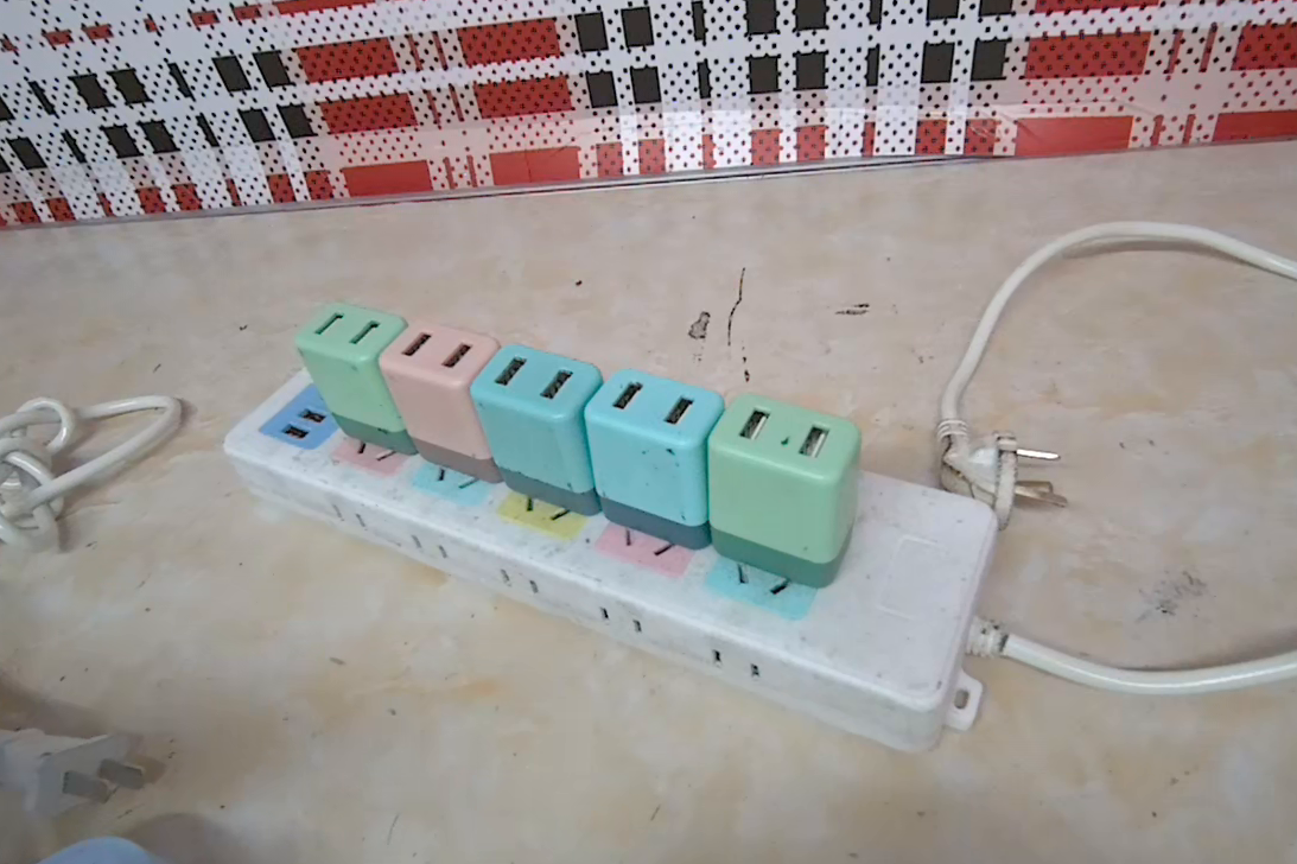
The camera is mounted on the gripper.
**0.02 m: is the mint green plug @ <781, 453> wider than that?**
Yes

**i need the depth for the power strip @ <852, 650>
Roughly is fine. Use a full sentence.**
From the lens, the power strip @ <852, 650> is about 0.23 m away.

**For this image, determine the depth of the mint green plug @ <781, 453>. Roughly is fine. Use a full sentence.**
By my estimate, the mint green plug @ <781, 453> is 0.22 m from the camera.

